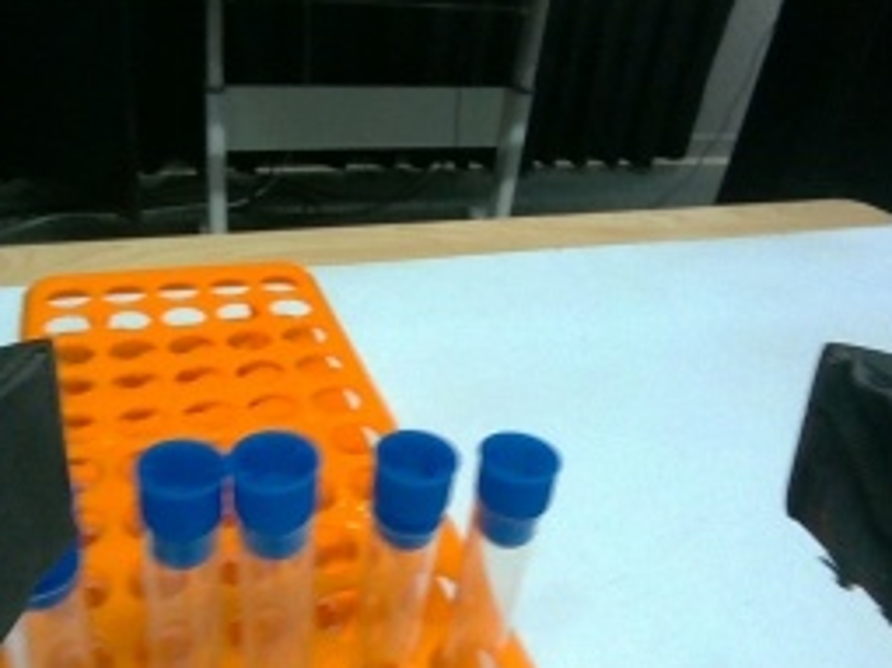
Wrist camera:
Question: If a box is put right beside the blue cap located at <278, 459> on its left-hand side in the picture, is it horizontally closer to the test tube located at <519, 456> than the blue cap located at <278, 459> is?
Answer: no

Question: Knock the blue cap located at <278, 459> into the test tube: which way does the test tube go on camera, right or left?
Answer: right

